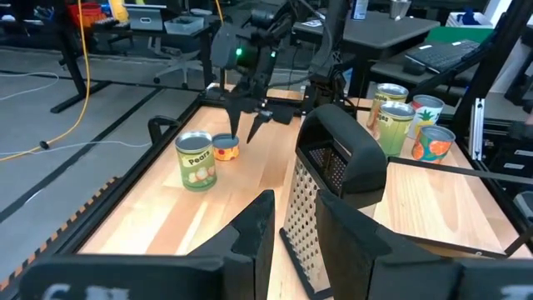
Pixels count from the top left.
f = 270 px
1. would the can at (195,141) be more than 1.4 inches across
yes
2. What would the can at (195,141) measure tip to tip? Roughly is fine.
4 inches
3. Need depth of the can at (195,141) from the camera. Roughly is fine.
19 inches
